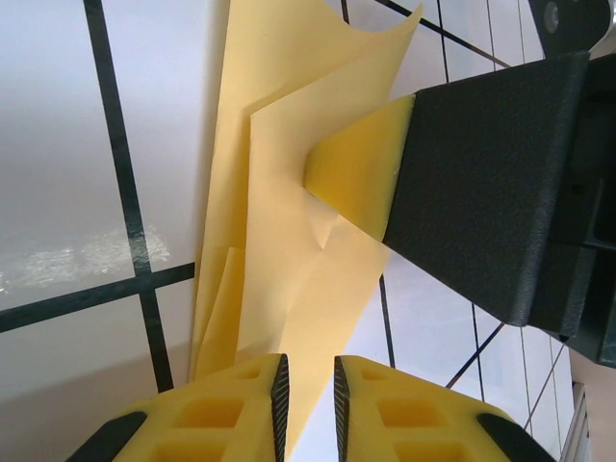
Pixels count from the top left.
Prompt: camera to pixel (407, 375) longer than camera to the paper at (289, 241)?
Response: no

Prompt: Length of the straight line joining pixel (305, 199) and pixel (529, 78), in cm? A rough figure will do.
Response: 7

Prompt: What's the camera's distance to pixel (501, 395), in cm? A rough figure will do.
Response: 27

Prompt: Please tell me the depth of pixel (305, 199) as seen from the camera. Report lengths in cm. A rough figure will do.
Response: 13

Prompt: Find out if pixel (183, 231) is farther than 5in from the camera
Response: no

